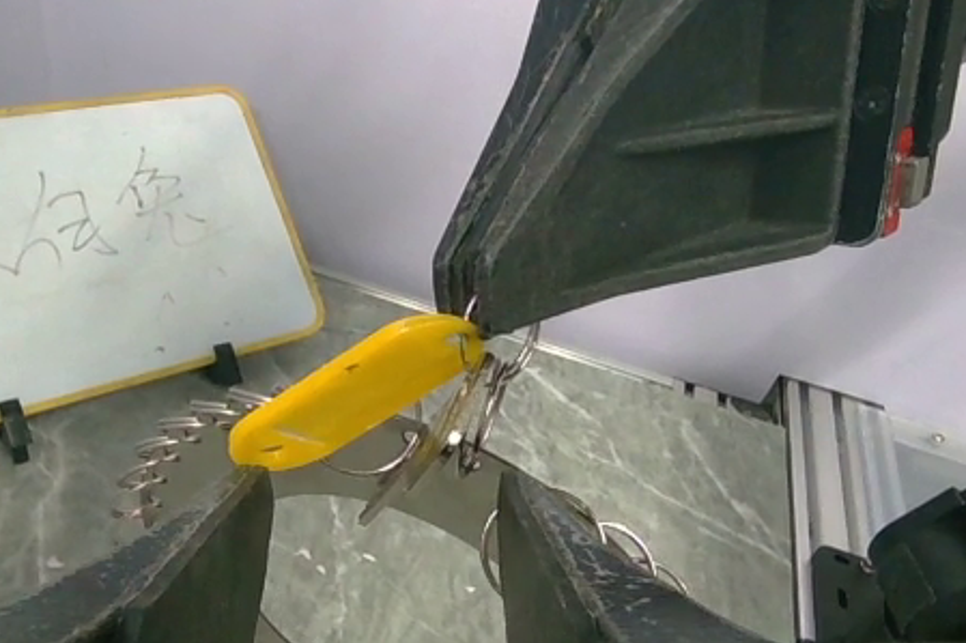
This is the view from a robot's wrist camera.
the yellow key at <399, 364> sideways distance from gripper	0.4 cm to the left.
